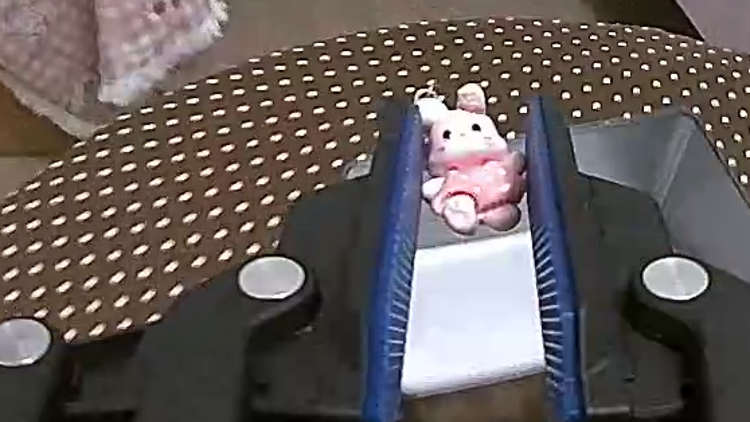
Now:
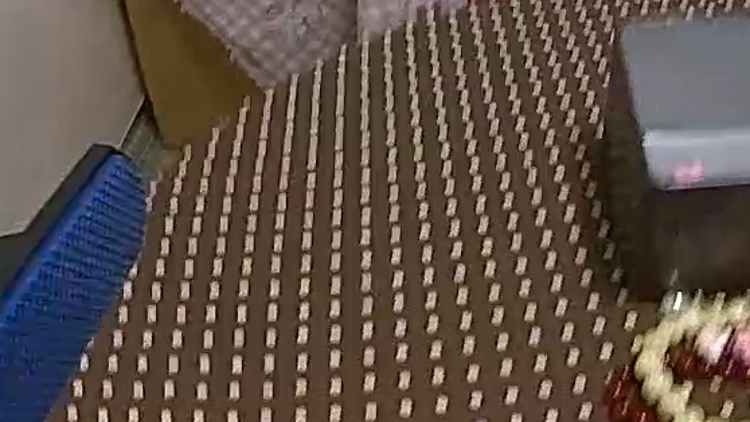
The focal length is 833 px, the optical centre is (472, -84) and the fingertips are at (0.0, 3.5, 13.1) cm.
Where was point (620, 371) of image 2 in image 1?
out of view
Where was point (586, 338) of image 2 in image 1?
out of view
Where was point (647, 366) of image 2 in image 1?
out of view
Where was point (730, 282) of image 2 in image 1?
out of view
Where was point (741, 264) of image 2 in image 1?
[511, 412]
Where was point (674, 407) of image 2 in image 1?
out of view
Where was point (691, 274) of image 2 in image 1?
out of view
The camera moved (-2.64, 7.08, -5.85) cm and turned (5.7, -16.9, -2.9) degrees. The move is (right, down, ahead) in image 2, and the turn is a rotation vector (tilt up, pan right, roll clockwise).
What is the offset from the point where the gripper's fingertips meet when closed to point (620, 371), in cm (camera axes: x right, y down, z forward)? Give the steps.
In image 1: out of view, so can't triangulate
Depth by eye ≈ 25.4 cm
Right of the camera ≈ 5.1 cm
Down from the camera ≈ 15.8 cm
From the fingertips = (right, down, depth) - fingertips = (5.1, 15.8, 25.4) - (0.0, 3.5, 13.1) = (5.1, 12.3, 12.3) cm
Between the fingers? no
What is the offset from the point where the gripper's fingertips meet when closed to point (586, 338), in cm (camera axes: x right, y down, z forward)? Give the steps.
In image 1: out of view, so can't triangulate
Depth by eye ≈ 26.9 cm
Right of the camera ≈ 4.1 cm
Down from the camera ≈ 15.1 cm
From the fingertips = (right, down, depth) - fingertips = (4.1, 15.1, 26.9) - (0.0, 3.5, 13.1) = (4.1, 11.6, 13.8) cm
Between the fingers? no
